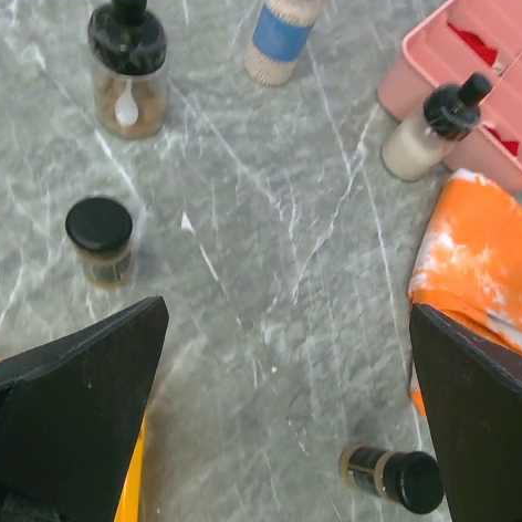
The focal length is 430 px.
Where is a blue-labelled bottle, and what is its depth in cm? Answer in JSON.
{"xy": [288, 18], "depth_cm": 42.0}
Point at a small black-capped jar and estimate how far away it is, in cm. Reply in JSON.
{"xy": [98, 223], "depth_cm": 28.5}
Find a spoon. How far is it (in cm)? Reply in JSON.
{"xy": [125, 106], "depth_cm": 38.6}
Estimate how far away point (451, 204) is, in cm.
48.7
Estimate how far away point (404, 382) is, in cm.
44.1
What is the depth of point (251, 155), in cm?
46.6
